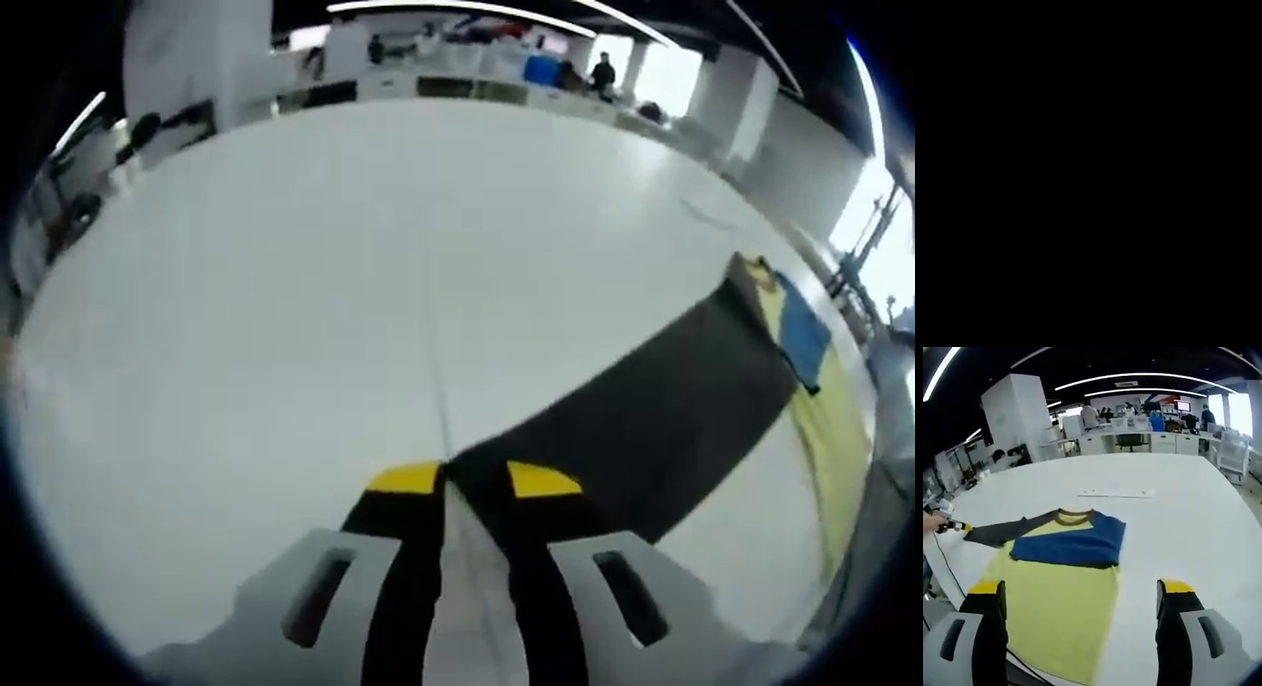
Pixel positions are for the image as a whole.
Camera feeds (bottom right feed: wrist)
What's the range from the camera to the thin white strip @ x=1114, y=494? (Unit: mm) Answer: about 552 mm
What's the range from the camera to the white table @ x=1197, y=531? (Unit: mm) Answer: about 336 mm
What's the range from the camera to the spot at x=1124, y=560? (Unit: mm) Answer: about 319 mm
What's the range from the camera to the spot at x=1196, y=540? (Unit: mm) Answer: about 315 mm
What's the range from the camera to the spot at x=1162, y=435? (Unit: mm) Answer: about 1807 mm
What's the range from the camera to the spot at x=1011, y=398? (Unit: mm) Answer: about 1872 mm
